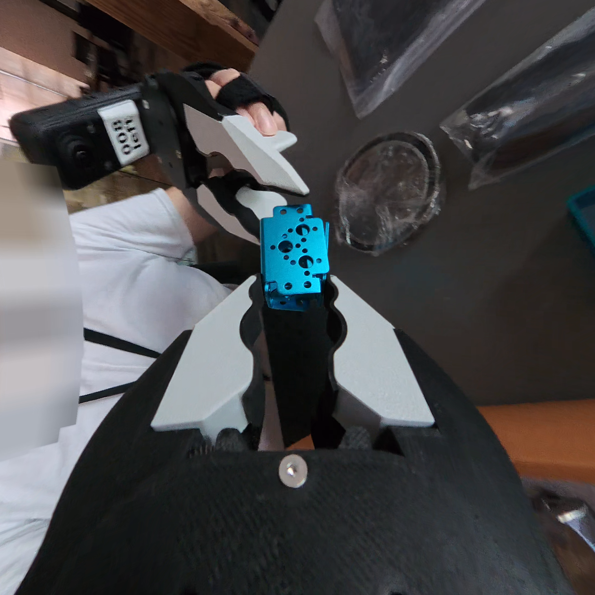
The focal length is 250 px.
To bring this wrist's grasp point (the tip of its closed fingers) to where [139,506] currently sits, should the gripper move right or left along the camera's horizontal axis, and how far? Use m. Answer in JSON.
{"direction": "left", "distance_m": 0.027}

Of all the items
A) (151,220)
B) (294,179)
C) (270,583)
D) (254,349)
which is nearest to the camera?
(270,583)

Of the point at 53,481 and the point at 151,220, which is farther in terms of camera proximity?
the point at 151,220

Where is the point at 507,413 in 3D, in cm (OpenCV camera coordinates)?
(10.9, 6.0, 12.9)

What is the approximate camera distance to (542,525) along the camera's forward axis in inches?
3.37

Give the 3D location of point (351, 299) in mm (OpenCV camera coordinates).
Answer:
(24, 1, 110)

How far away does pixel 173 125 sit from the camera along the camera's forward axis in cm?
17.5

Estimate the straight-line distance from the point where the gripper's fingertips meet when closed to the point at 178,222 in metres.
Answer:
0.379

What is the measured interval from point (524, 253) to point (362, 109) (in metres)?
0.180

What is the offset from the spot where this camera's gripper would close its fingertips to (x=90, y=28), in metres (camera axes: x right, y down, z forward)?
(-3.975, -5.167, 4.646)

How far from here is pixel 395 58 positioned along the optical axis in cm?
20.3

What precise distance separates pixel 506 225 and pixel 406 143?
9.2 centimetres

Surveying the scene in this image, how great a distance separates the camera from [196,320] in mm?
410

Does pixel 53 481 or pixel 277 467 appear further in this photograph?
pixel 53 481

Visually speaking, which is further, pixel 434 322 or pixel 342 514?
pixel 434 322

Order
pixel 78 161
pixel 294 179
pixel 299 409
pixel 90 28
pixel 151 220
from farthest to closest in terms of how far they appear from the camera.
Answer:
pixel 90 28 → pixel 151 220 → pixel 299 409 → pixel 78 161 → pixel 294 179

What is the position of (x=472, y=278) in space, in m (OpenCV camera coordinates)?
(0.115, -0.012, 0.164)

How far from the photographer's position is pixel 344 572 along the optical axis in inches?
1.52

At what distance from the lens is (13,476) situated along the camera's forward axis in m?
0.269

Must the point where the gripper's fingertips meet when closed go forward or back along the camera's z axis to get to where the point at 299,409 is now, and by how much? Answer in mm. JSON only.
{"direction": "forward", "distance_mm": 106}

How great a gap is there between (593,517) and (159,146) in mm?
310

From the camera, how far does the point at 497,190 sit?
154 mm

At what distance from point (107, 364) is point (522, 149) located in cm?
45.5

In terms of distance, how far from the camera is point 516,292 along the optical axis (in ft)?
0.483

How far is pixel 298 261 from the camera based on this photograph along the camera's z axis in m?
0.136

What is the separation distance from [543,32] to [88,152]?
28.9cm

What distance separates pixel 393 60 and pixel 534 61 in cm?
10.5
